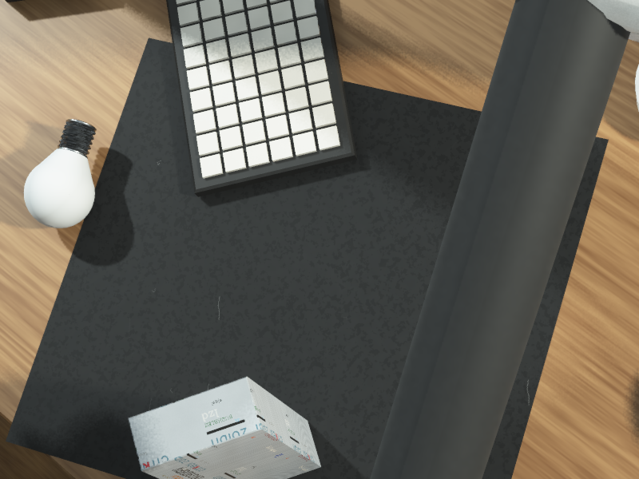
The depth of the spot at pixel (133, 457) is 4 ft.
Measured point to point, the bulb at (63, 180) and the spot at pixel (438, 177) are 1 ft apart.
Looking through the camera, the bulb at (63, 180) is about 4 ft away.
The estimated depth of the box at (224, 437) from the camera is 3 ft.
The distance of the spot at pixel (283, 93) from the spot at pixel (133, 457) is about 1 ft.
Measured from the camera, the spot at pixel (283, 93) is 4 ft away.
